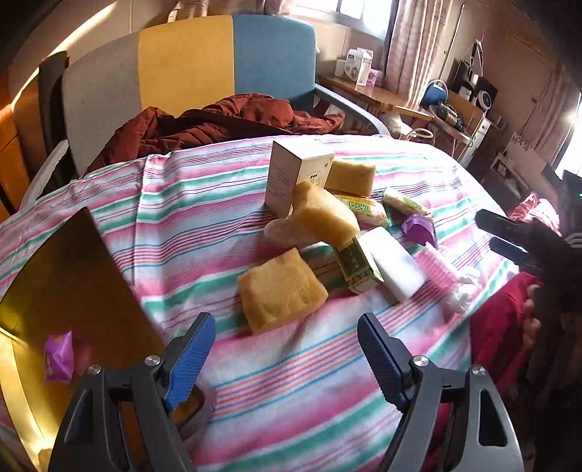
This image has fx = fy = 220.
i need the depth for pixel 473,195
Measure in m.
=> approx. 0.444 metres
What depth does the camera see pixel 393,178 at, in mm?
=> approx. 396 millimetres
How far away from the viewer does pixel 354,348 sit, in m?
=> approx. 0.197 metres
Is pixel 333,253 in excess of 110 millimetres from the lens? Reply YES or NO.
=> YES
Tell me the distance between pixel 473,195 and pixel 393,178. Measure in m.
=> approx. 0.310 metres
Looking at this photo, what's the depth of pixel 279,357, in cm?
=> approx. 18.5 centimetres
